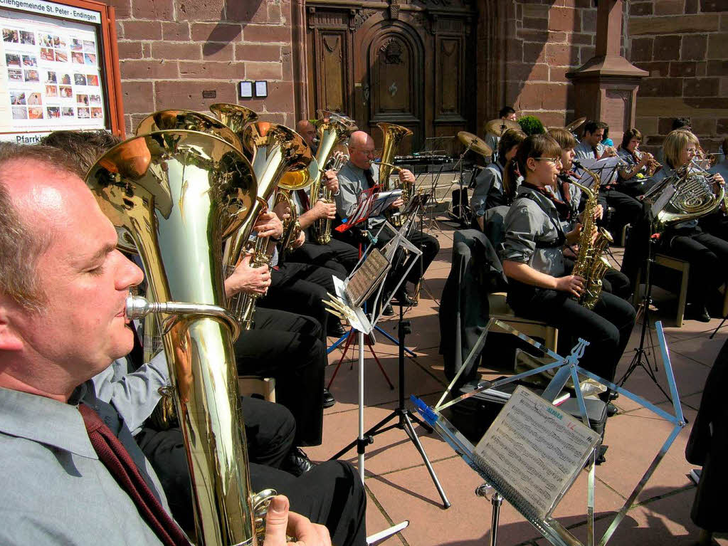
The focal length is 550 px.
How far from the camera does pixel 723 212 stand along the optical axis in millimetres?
5170

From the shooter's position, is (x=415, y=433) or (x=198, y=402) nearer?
(x=198, y=402)

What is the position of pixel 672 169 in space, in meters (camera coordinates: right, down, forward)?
(3.11, -1.05, 5.50)

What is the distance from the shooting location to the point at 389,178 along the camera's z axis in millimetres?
5645

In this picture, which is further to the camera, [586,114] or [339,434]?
[586,114]

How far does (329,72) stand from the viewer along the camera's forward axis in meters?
8.49

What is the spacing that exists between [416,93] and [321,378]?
7330mm

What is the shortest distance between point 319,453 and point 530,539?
3.64ft

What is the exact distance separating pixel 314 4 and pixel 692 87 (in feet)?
24.7

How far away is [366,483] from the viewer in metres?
2.59

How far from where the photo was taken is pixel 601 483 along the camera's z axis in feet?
8.31

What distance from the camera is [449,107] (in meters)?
9.32

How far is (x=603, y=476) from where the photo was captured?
259 centimetres

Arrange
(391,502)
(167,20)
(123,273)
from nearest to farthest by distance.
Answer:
1. (123,273)
2. (391,502)
3. (167,20)

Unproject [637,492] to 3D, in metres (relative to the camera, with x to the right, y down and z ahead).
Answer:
(0.70, 0.57, 1.41)

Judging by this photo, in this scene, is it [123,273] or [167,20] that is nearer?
[123,273]

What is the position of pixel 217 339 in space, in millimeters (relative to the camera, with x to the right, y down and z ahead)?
(-313, 141, 1164)

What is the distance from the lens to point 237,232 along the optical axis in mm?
2267

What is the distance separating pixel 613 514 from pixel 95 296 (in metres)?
2.26

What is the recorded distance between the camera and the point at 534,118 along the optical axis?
787 cm

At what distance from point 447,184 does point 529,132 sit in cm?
210

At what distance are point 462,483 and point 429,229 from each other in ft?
17.7

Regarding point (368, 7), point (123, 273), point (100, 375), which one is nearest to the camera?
point (123, 273)
